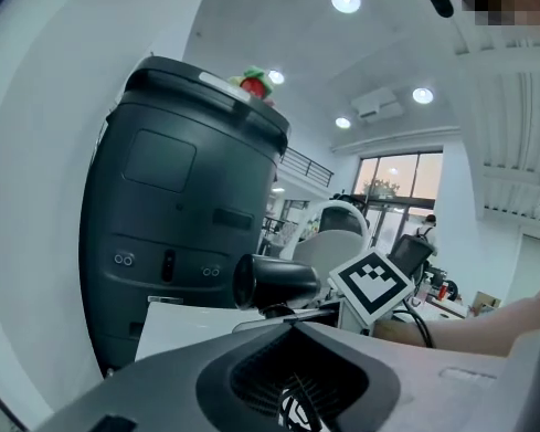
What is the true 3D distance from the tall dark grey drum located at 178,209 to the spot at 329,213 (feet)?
4.4
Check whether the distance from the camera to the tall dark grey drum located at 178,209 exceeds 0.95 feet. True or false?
true
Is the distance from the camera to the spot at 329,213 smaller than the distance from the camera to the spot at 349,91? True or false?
true
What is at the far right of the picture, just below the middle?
A person's bare arm
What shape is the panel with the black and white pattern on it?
It is a flat square, tilted so it looks like a diamond.
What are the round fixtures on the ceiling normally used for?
Lighting the room
